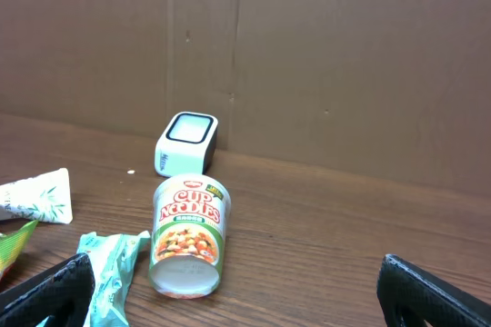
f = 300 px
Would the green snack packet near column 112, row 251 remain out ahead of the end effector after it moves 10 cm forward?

yes

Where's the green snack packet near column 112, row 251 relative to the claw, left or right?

Left, as far as I can tell.

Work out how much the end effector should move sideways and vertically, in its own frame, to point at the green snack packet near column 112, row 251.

Go 12.6 cm left and 13.8 cm down.

